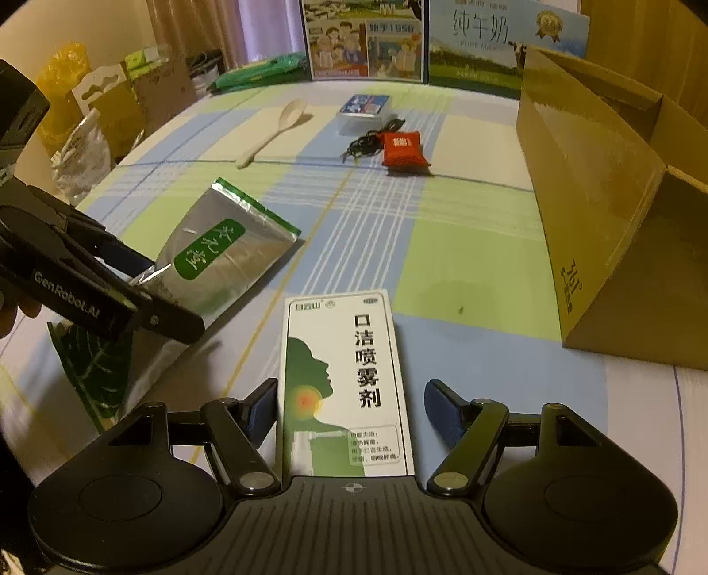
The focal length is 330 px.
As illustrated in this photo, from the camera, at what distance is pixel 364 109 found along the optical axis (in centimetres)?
34.0

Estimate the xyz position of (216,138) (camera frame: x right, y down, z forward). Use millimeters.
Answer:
(-197, -242, 406)

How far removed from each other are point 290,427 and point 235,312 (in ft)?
0.389

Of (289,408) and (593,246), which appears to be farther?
(593,246)

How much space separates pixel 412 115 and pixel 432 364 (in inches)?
14.39

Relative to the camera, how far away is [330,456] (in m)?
0.109

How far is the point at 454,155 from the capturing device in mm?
320

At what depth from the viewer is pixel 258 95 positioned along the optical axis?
509mm

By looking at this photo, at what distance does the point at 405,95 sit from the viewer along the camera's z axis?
44.6cm

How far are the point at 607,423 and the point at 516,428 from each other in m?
0.126

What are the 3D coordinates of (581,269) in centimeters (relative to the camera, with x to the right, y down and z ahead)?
(13.5, -2.2, 16.1)

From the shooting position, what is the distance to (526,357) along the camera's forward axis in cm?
17.7

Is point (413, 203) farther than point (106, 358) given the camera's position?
Yes

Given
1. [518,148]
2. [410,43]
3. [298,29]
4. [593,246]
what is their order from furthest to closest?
[298,29], [410,43], [518,148], [593,246]

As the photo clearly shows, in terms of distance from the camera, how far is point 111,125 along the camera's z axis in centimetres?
86.0

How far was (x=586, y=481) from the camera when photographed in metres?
0.046

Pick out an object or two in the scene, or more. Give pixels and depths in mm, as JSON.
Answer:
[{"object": "large cardboard box", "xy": [597, 199], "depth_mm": 139}, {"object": "pouch", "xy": [221, 252], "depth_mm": 199}]

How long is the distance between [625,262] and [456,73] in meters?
0.506
